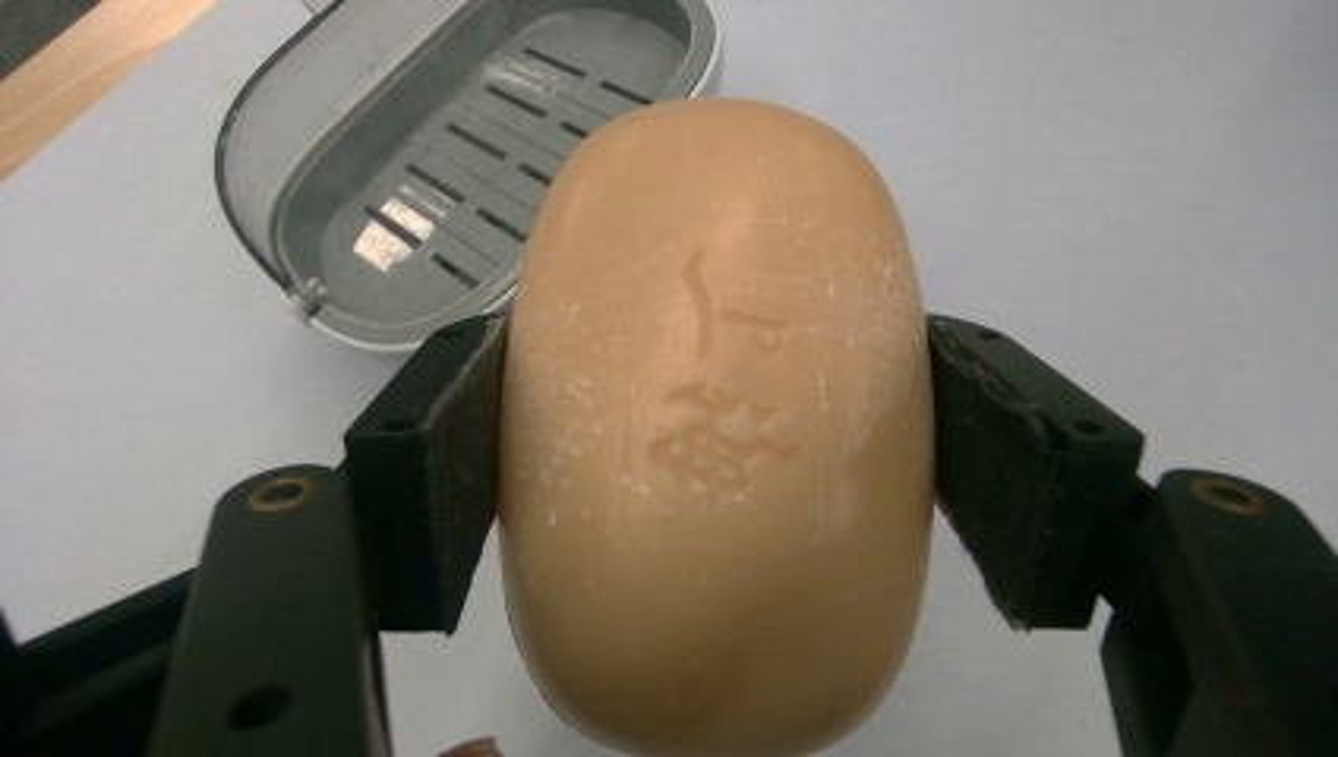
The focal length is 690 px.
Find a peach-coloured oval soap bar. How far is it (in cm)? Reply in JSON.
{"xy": [717, 408], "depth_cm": 7.6}
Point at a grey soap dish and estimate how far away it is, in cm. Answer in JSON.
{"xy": [411, 118], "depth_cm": 19.3}
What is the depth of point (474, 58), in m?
0.197
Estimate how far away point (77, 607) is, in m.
0.186
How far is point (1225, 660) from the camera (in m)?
0.052
